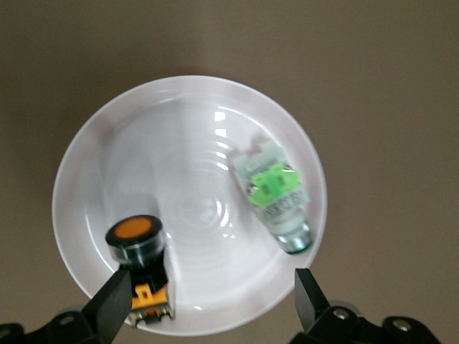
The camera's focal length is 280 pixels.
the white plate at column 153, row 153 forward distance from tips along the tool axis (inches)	1.5
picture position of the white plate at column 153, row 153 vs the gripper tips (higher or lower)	higher
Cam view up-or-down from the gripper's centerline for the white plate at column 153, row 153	up
